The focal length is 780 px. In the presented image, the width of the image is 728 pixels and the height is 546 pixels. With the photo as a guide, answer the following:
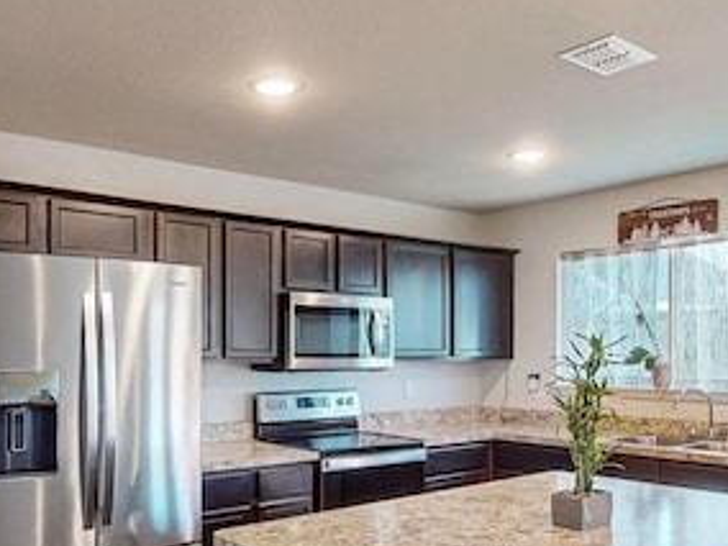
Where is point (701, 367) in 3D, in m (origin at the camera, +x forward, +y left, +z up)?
(4.53, -1.93, -0.56)

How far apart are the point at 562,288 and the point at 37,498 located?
11.9ft

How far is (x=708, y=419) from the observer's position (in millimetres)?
4399

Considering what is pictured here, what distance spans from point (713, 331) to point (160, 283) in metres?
3.15

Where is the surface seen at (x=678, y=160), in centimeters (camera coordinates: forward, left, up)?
(431, -166, 58)

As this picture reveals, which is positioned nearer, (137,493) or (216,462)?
(137,493)

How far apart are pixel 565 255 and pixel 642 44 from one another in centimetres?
260

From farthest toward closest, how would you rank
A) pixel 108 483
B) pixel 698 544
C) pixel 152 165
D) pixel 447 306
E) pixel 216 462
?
pixel 447 306 → pixel 152 165 → pixel 216 462 → pixel 108 483 → pixel 698 544

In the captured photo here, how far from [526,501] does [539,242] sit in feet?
10.5

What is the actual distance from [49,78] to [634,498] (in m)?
2.56

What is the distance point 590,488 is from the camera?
2.11 meters

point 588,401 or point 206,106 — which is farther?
point 206,106

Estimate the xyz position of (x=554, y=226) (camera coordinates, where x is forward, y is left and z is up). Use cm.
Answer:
(531, -126, 29)

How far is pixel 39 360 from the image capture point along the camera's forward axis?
2749 mm

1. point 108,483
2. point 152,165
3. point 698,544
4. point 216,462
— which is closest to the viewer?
point 698,544

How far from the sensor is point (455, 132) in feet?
12.4

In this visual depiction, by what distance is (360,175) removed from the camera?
4643 millimetres

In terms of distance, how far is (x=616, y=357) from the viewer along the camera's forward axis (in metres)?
4.94

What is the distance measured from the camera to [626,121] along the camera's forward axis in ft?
11.9

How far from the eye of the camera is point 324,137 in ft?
12.7

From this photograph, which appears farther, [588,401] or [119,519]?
[119,519]

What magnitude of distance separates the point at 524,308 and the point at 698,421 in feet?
4.65

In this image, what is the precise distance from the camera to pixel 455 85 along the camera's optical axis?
3.15m
